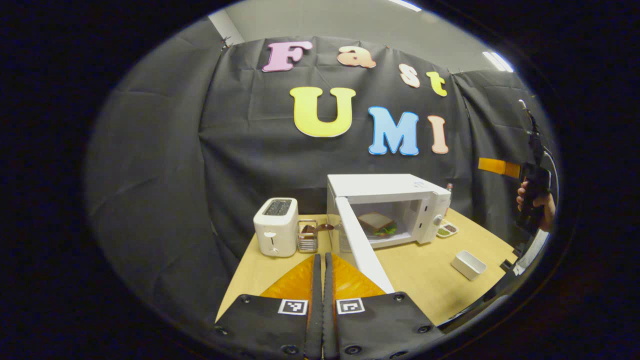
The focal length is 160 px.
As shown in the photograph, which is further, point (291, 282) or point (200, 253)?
point (200, 253)

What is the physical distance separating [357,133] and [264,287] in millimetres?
870

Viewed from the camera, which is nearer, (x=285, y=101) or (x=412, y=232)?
(x=412, y=232)

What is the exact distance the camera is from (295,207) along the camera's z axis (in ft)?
1.94

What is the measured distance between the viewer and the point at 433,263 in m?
0.40

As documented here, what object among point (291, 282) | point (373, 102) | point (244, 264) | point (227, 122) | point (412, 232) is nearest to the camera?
point (291, 282)

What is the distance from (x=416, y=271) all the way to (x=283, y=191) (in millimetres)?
728

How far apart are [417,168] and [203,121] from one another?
1.32 m

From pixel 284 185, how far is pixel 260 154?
0.712 ft

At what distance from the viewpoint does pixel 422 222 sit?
1.714 ft

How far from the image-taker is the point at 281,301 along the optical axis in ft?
0.20

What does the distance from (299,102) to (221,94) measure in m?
0.45

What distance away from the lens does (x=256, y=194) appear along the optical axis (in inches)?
32.24

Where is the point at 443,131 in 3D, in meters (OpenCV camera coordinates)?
(0.887, -0.426, 0.832)

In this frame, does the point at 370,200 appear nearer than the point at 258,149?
Yes

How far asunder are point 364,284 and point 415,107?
1.11m

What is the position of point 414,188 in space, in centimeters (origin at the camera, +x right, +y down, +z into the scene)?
(34.1, 1.9, 50.4)

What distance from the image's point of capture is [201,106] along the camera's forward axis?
58.6 cm

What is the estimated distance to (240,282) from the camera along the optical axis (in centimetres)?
35.9

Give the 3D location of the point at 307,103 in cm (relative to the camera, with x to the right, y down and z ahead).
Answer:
(-6.2, -46.1, 71.9)

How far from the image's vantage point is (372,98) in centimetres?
75.7

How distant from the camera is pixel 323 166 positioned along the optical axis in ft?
2.66

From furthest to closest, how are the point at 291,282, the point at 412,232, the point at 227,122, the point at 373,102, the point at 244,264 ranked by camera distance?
the point at 373,102, the point at 227,122, the point at 412,232, the point at 244,264, the point at 291,282
